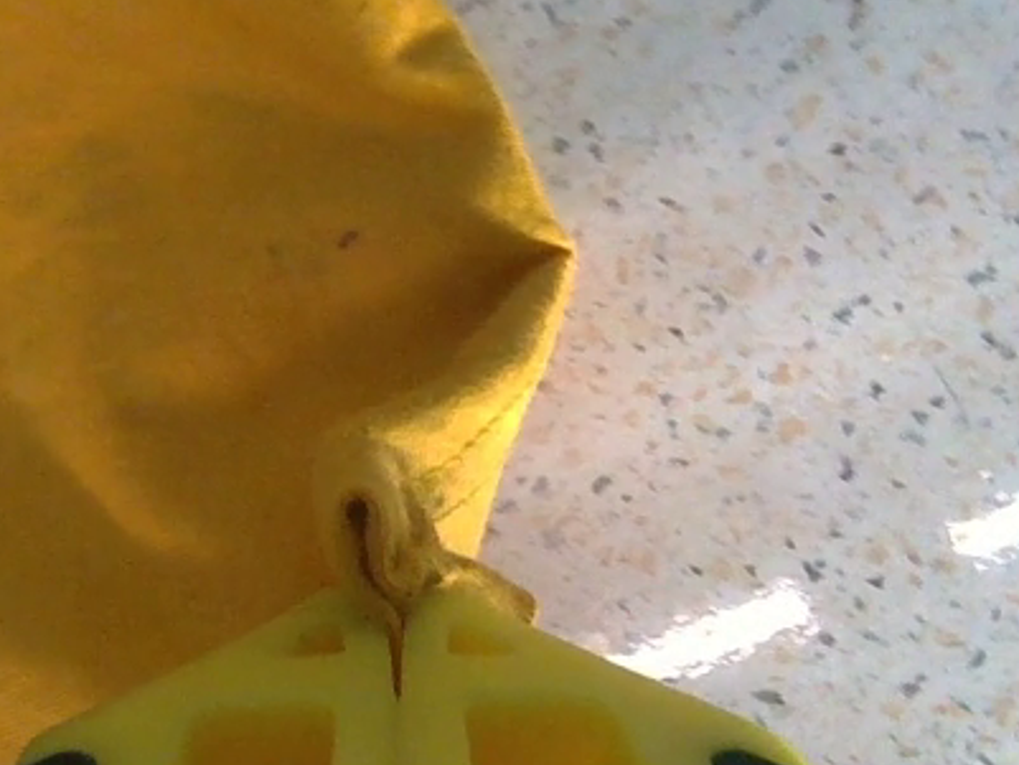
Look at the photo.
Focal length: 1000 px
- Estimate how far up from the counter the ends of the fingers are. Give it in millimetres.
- 68 millimeters
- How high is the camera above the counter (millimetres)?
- 152 millimeters
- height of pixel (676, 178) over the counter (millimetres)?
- 0 millimeters
